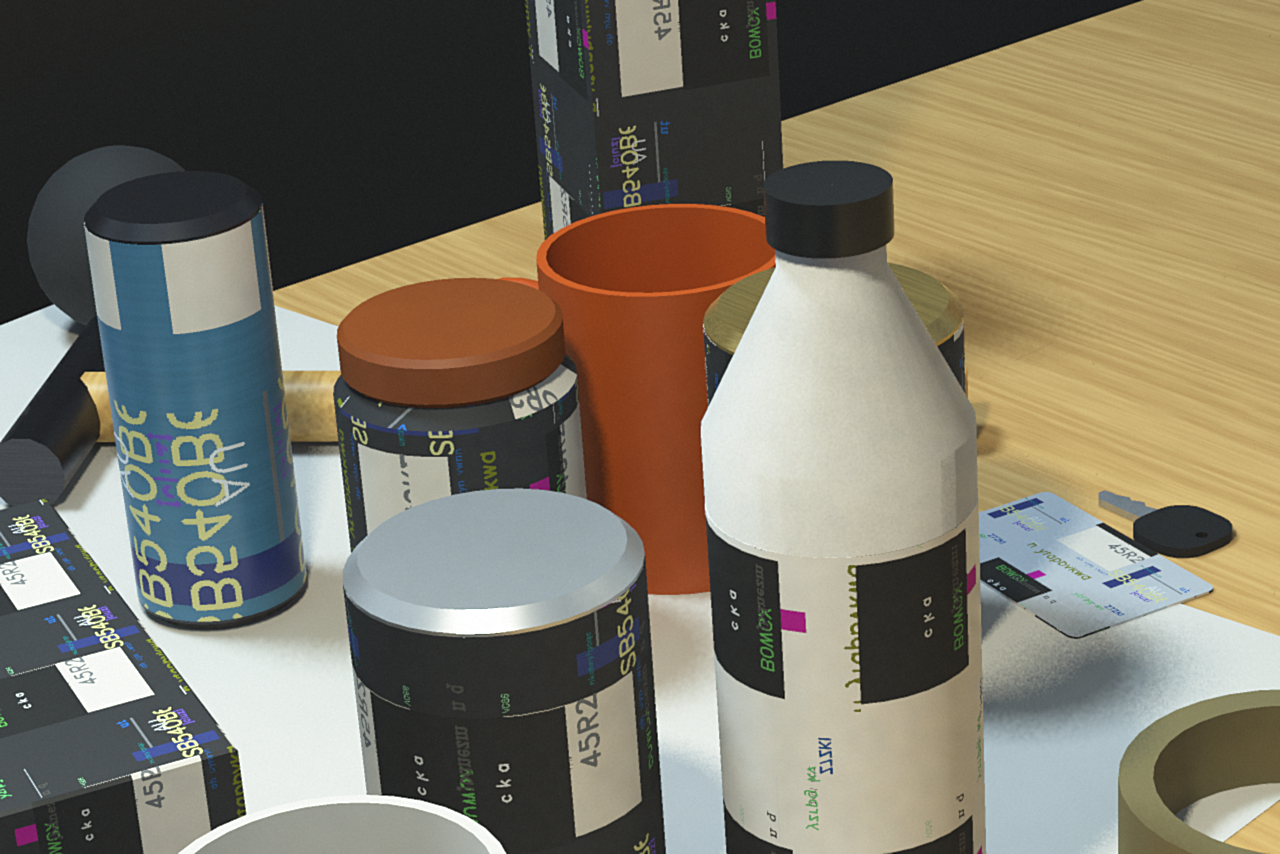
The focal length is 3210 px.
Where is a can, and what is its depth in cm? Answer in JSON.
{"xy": [197, 397], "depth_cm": 95.5}
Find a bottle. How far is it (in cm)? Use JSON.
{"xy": [844, 548], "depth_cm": 74.4}
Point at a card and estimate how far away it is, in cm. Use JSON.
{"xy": [1075, 567], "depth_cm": 99.0}
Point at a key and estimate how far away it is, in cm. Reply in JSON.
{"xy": [1172, 526], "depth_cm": 100.7}
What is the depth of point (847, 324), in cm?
73.8
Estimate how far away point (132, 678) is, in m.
0.754
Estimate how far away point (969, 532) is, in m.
0.762
